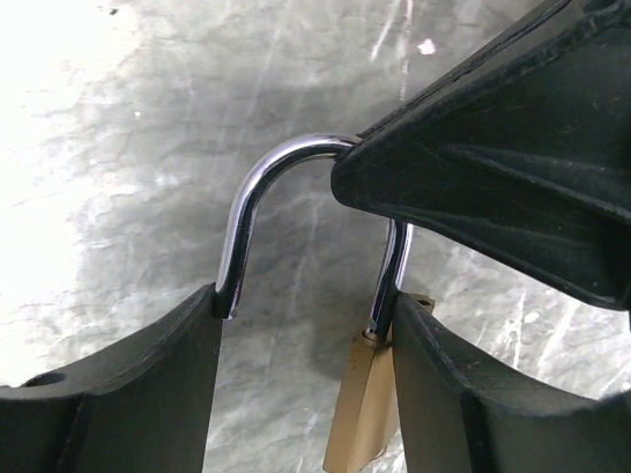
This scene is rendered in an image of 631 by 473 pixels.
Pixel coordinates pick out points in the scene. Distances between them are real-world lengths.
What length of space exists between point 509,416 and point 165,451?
0.232 feet

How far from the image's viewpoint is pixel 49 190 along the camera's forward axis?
0.142 m

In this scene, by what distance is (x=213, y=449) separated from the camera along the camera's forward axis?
187 mm

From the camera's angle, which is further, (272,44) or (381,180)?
(272,44)

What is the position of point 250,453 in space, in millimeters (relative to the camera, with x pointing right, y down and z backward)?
(-28, 94, -193)

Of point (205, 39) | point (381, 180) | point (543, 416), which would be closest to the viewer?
point (543, 416)

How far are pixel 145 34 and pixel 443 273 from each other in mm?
146

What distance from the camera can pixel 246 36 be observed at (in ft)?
0.484

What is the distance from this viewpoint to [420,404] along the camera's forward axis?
0.327ft

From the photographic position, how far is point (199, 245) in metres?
0.162

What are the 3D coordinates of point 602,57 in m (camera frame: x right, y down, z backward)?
(0.053, -0.033, -0.082)

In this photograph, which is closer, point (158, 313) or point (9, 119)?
point (9, 119)

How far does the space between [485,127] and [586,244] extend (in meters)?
0.038

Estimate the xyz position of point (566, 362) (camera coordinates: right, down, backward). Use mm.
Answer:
(140, 70, -244)

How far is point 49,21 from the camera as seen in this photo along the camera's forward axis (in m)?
0.130

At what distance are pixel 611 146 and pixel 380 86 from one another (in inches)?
3.59

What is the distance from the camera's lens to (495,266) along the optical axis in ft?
0.682

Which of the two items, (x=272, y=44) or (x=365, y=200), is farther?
(x=272, y=44)

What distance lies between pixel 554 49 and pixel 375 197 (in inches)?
2.29

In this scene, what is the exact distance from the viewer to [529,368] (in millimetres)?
236

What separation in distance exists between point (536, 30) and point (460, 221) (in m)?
0.049

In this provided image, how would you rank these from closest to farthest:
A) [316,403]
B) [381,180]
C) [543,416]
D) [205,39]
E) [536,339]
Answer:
[543,416] < [381,180] < [205,39] < [316,403] < [536,339]

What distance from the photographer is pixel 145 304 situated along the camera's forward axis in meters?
0.161
